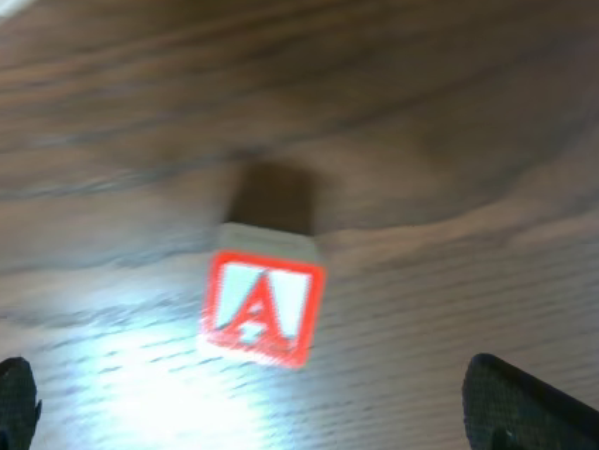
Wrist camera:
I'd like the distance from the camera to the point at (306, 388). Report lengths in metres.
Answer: 0.163m
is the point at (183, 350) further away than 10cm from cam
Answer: yes
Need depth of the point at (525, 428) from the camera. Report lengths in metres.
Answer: 0.077m
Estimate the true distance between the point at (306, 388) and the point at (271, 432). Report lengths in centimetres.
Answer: 2.2cm
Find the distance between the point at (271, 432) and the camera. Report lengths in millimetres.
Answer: 166mm
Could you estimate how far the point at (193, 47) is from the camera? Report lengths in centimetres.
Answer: 13.3cm
